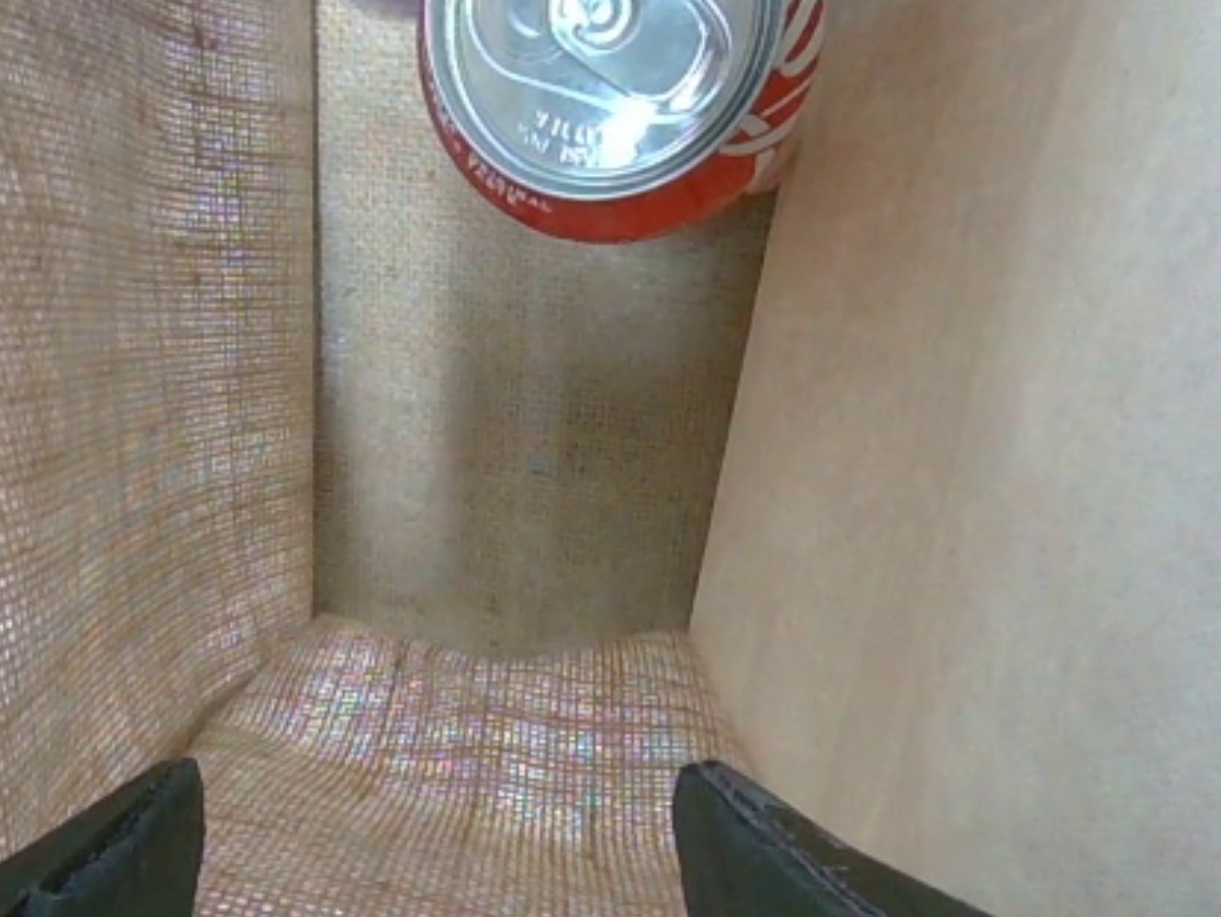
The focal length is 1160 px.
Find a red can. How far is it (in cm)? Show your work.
Pixel: (620, 57)
Edges: (423, 76), (812, 76)
Size in the image = 812 - 423 = 389 px
Real size ≈ 6.0 cm
Depth = focal length · real size / size in the image = 1160 · 6.0 / 389 = 17.9 cm
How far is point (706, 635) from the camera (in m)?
0.293
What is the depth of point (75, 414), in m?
0.224
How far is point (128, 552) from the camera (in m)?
0.245
